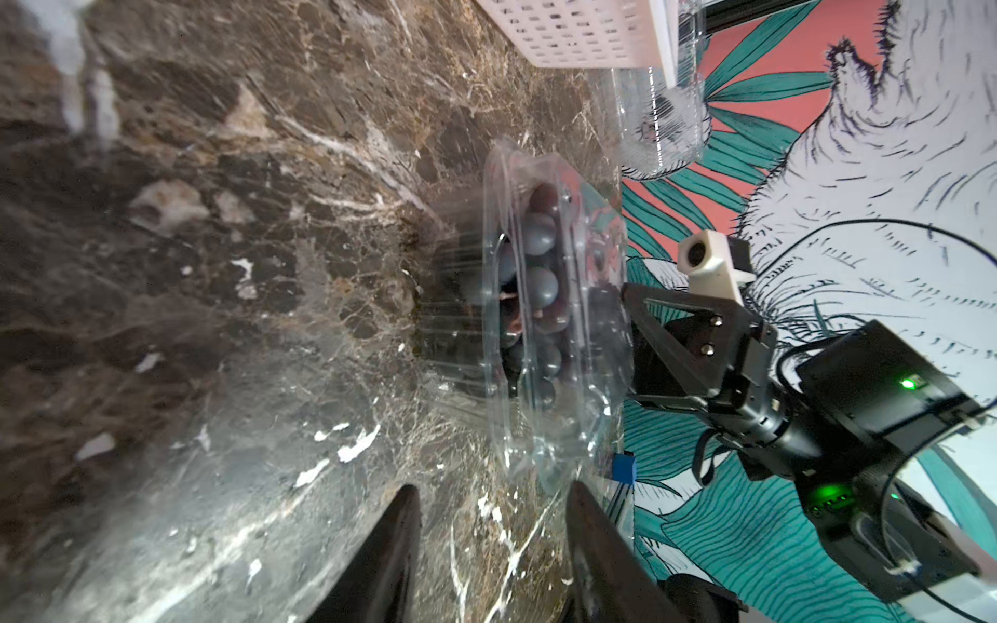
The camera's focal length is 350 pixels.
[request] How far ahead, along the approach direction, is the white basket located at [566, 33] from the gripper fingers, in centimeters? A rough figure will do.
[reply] approx. 21 cm
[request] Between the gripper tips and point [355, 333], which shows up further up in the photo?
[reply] point [355, 333]
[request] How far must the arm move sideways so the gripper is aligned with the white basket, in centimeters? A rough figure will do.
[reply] right 5 cm
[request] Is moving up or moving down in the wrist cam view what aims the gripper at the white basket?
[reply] up
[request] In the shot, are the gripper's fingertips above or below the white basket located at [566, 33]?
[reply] below
